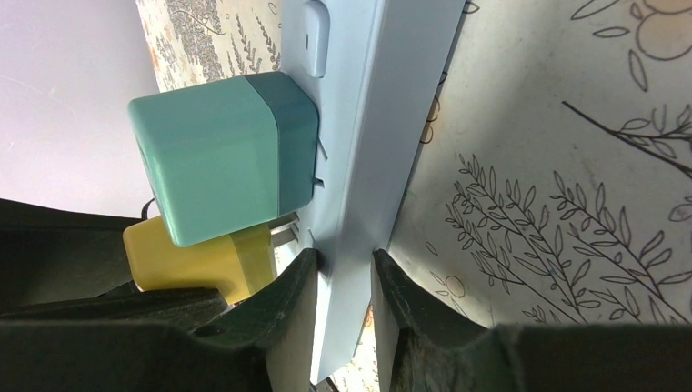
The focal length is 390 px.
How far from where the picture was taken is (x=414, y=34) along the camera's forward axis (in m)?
0.087

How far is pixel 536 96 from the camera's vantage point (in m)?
0.085

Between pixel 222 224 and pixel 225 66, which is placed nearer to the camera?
pixel 222 224

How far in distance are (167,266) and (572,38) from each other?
0.404 ft

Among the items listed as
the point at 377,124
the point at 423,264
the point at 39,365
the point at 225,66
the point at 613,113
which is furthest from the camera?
the point at 225,66

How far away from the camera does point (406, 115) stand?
0.103m

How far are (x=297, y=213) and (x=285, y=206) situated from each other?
0.067 ft

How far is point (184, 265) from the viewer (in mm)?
126

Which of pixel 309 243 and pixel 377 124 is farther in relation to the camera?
pixel 309 243

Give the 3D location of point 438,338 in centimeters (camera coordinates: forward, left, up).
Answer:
(6.6, -1.6, -2.4)

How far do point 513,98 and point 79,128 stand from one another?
2.170 feet

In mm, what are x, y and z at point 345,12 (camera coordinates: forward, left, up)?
(86, 0, 40)

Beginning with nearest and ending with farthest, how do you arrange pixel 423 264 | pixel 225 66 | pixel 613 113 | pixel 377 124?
pixel 613 113
pixel 377 124
pixel 423 264
pixel 225 66

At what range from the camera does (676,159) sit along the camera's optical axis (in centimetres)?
6.6

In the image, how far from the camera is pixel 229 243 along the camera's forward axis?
0.129 meters

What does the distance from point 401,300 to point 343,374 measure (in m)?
0.191

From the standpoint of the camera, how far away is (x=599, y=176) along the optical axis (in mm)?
78

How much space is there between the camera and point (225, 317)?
8.1 centimetres

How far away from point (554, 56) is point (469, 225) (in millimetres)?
50

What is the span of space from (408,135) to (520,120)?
1.19 inches

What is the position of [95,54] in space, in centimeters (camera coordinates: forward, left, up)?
(54.8, 34.8, 19.7)

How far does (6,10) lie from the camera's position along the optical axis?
18.75 inches

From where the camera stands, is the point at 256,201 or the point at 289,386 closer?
the point at 289,386
